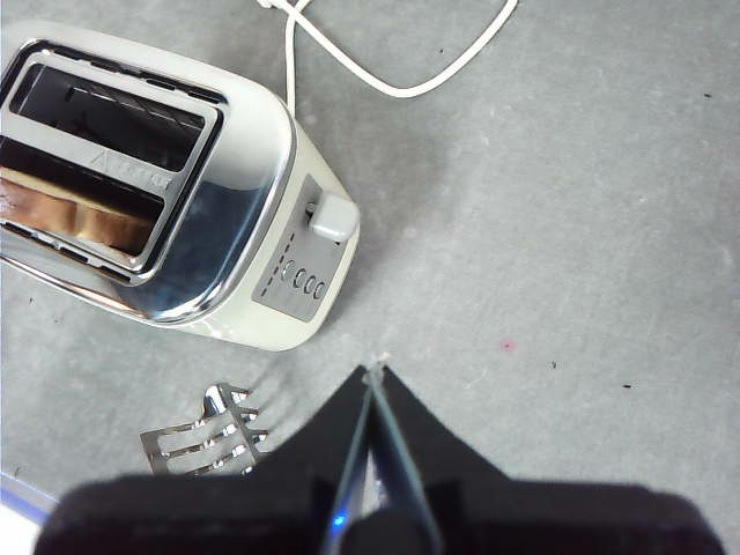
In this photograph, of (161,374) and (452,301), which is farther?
(161,374)

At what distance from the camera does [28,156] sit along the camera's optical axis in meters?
0.33

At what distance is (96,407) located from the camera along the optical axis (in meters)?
0.47

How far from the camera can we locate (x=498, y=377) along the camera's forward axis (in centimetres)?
41.0

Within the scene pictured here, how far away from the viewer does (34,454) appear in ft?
1.55

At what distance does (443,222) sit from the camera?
0.45m

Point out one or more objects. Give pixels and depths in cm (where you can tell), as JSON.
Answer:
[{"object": "bread", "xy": [69, 208], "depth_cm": 26.3}, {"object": "white power cord", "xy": [401, 93]}]

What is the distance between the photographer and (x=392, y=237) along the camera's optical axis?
453 mm

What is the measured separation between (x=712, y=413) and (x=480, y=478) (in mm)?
377

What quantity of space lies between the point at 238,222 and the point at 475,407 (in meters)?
0.24

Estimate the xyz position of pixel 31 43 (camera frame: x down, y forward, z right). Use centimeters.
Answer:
(-15.1, 33.6, -22.5)

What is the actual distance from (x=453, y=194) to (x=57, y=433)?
415mm

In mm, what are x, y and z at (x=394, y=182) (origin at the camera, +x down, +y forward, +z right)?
(-84, 463, 14)

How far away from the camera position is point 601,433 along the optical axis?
38.7cm

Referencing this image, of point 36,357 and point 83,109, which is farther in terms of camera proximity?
point 36,357

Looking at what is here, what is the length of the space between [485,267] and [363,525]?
1.197 feet

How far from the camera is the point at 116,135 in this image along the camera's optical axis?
1.286ft

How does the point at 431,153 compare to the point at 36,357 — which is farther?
the point at 36,357
